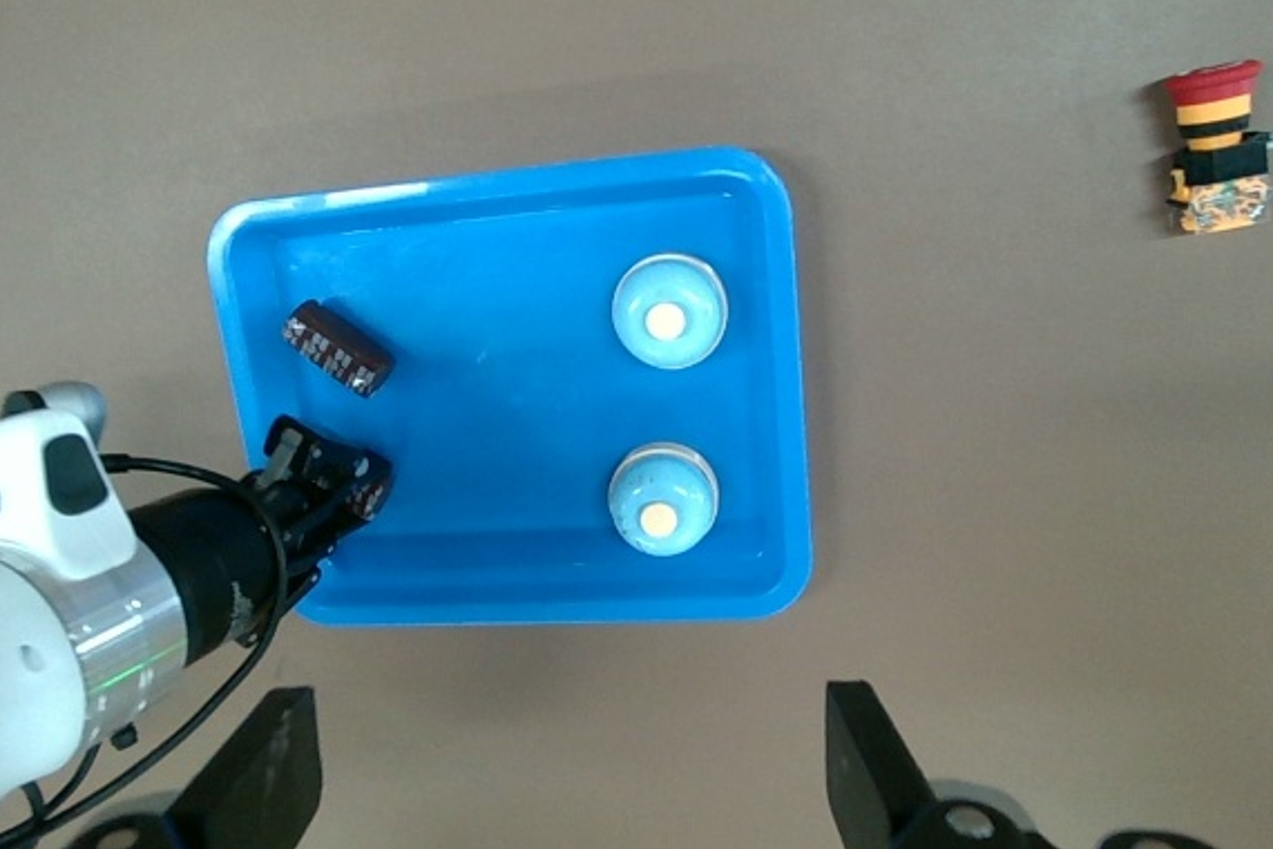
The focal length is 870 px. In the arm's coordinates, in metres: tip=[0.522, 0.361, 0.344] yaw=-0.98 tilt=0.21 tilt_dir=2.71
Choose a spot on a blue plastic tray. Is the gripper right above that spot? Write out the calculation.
Blue plastic tray: at (505, 416)
Spot straight below the gripper: (710, 358)
Gap right in the image ≈ -0.121 m
Gap up in the image ≈ -0.039 m
Image right, in the arm's axes = (cos(yaw), sin(yaw)) = (cos(-0.98), sin(-0.98)) = (0.557, -0.830)
Image up, in the arm's axes = (-sin(yaw), cos(yaw)) = (0.830, 0.557)
Move = gap right × image right + gap up × image up = -0.121 × (0.557, -0.830) + (-0.039) × (0.830, 0.557) = (-0.100, 0.079) m
New position = tip + move = (0.522, 0.361) + (-0.100, 0.079) = (0.422, 0.440) m
Distance to move = √((-0.100)² + 0.079²) = 0.127 m
Lined up (within 0.02 m)? 0.127 ≥ 0.02, so no
